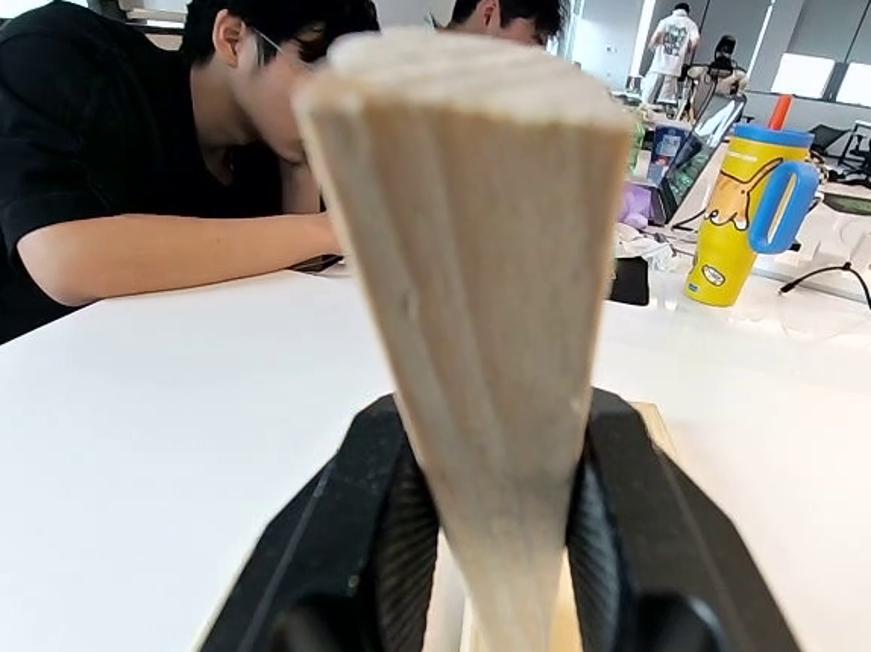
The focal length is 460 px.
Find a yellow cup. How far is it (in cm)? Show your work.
Location: (742, 225)
Endpoints: (710, 202), (795, 232)
Span in pixels = sqrt((795 - 710)^2 + (232 - 202)^2) = 90 px
Physical span: about 10.2 cm
Distance = focal length * physical span / span in pixels = 460 * 10.2 / 90 = 52.1 cm
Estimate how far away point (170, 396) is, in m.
0.34
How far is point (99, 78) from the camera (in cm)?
48.7
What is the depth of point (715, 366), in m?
0.47
